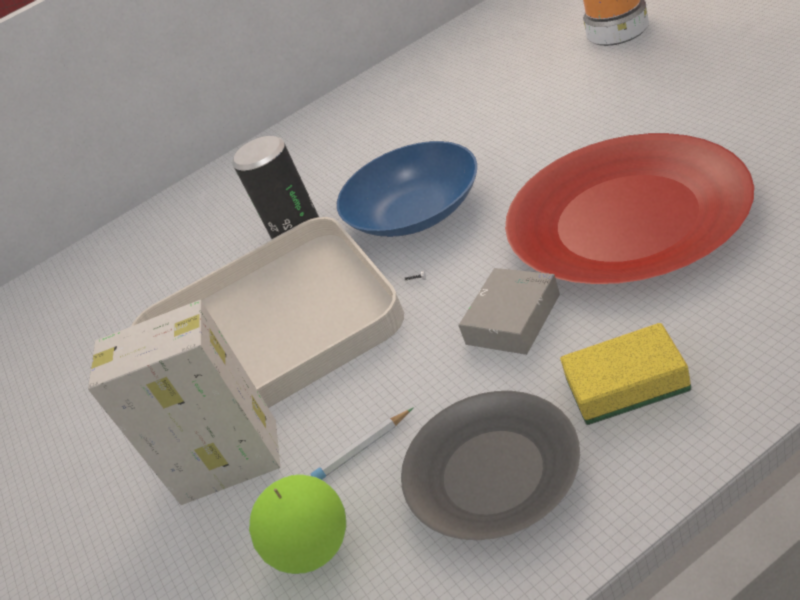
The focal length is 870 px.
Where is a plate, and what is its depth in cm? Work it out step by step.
Pixel: (490, 465)
Opposite edges: (403, 494), (577, 436)
Apparent size = √((577 - 403)² + (494 - 436)²) = 183 px
Physical size ≈ 14.7 cm
Distance = focal length × physical size / apparent size = 870 × 14.7 / 183 = 69.9 cm
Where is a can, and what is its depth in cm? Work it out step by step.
Pixel: (273, 184)
Opposite edges: (252, 141), (294, 226)
Apparent size = √((294 - 252)² + (226 - 141)²) = 95 px
Physical size ≈ 11.1 cm
Distance = focal length × physical size / apparent size = 870 × 11.1 / 95 = 101.7 cm
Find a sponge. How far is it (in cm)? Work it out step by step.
Pixel: (626, 373)
Opposite edges: (571, 391), (680, 354)
Apparent size = √((680 - 571)² + (391 - 354)²) = 115 px
Physical size ≈ 9.2 cm
Distance = focal length × physical size / apparent size = 870 × 9.2 / 115 = 69.6 cm
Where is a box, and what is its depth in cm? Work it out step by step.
Pixel: (510, 310)
Opposite edges: (488, 348), (530, 272)
Apparent size = √((530 - 488)² + (348 - 272)²) = 87 px
Physical size ≈ 8.7 cm
Distance = focal length × physical size / apparent size = 870 × 8.7 / 87 = 87.0 cm
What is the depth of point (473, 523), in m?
0.67
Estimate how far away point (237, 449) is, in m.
0.77
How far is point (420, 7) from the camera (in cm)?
138.2
